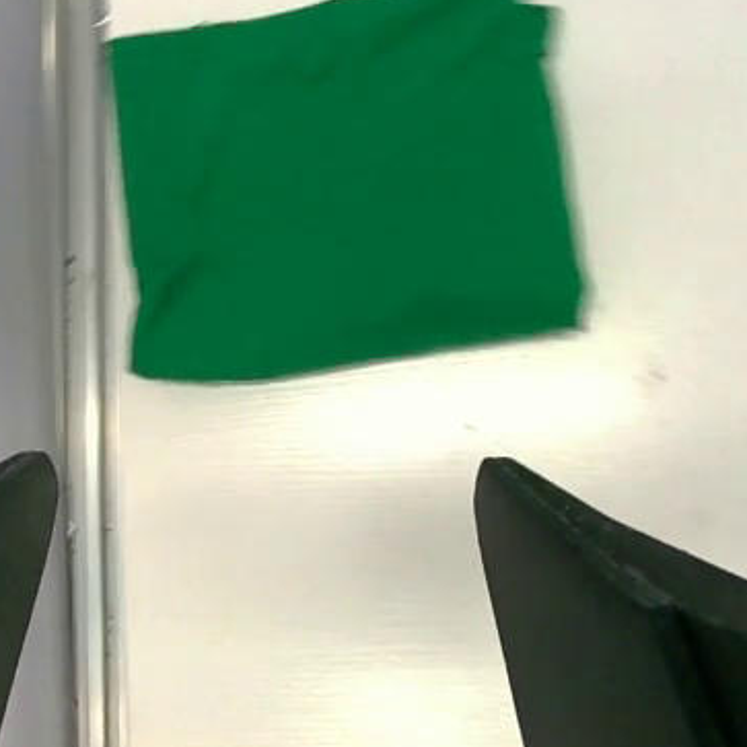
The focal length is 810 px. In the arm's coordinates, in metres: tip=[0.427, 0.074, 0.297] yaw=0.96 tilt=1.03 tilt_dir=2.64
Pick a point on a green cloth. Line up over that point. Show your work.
Green cloth: pixel (346, 165)
Where the gripper would land: (381, 483)
Gap right in the picture ≈ -0.015 m
Gap up in the picture ≈ 0.166 m
Picture right, in the arm's axes = (cos(yaw), sin(yaw)) = (cos(0.96), sin(0.96)) = (0.574, 0.819)
Picture up, in the arm's axes = (-sin(yaw), cos(yaw)) = (-0.819, 0.574)
Move = gap right × picture right + gap up × picture up = -0.015 × (0.574, 0.819) + 0.166 × (-0.819, 0.574) = (-0.145, 0.083) m
Target = tip + move = (0.427, 0.074) + (-0.145, 0.083) = (0.282, 0.157) m
Length of the move = √((-0.145)² + 0.083²) = 0.167 m
Lined up to begin with (within 0.02 m)? 0.167 ≥ 0.02, so no
